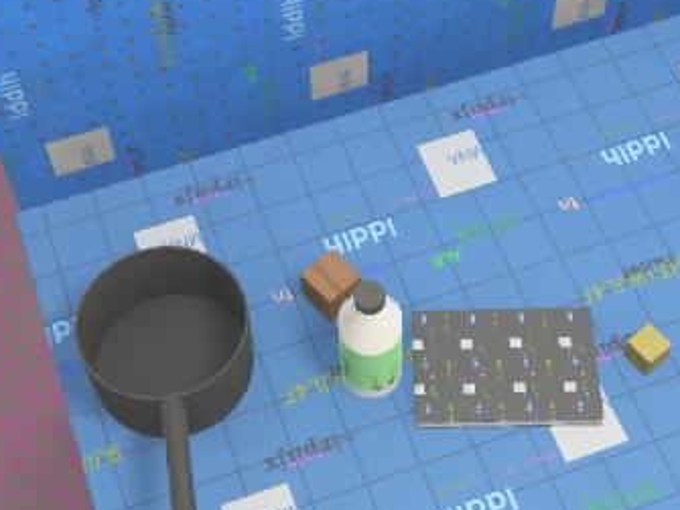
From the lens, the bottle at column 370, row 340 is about 1.32 m away.
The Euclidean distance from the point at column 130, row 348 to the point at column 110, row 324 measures 0.03 m.
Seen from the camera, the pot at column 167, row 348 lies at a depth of 1.45 m.
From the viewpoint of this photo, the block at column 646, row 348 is 1.40 m away.
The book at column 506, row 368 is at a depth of 1.41 m.
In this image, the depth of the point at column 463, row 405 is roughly 1.39 m.
